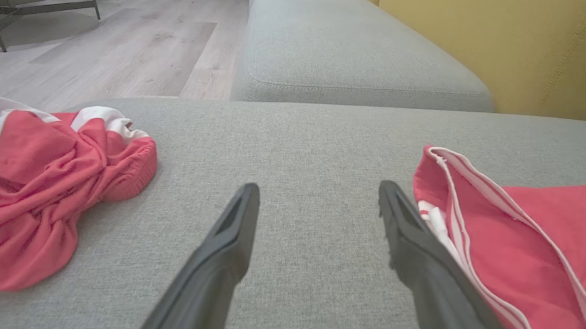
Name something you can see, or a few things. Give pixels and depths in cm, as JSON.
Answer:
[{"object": "jersey", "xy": [543, 251], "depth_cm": 19.0}]

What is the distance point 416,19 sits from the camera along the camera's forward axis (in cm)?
106.8

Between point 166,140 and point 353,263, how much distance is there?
22.8 centimetres

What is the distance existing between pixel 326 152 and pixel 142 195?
0.172 meters

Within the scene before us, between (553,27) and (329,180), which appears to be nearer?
(329,180)

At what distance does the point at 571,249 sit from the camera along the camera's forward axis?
18.3 centimetres

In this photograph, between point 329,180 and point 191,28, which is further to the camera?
point 191,28

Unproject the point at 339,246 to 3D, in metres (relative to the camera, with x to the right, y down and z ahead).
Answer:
(0.034, 0.060, 0.218)

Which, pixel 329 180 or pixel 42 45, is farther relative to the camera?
pixel 42 45

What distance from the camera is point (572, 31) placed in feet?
1.664

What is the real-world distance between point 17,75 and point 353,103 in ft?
4.865

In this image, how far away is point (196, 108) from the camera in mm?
400

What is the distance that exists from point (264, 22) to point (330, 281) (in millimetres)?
831

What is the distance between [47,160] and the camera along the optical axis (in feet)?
0.736

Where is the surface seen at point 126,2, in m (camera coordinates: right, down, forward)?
(-1.370, -1.345, 2.581)

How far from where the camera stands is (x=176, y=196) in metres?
0.256

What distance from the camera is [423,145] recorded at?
332 millimetres

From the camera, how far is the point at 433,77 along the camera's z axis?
62.1cm
